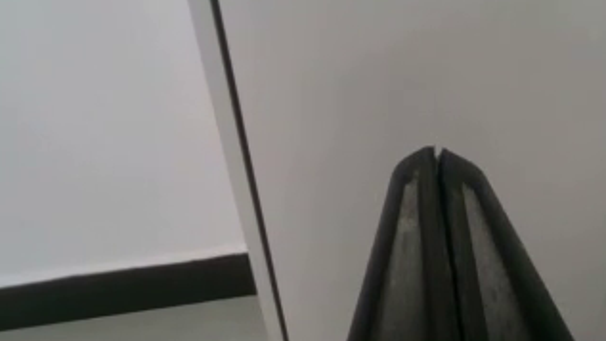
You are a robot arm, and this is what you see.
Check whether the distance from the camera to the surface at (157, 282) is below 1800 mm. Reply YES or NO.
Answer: YES
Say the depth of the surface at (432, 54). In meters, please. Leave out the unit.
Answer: 0.298
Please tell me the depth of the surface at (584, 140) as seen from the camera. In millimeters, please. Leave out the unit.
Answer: 343
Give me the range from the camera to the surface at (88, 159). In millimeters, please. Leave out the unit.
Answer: 679
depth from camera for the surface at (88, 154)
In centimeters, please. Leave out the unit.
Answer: 67.4
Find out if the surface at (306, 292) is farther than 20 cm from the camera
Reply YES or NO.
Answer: YES
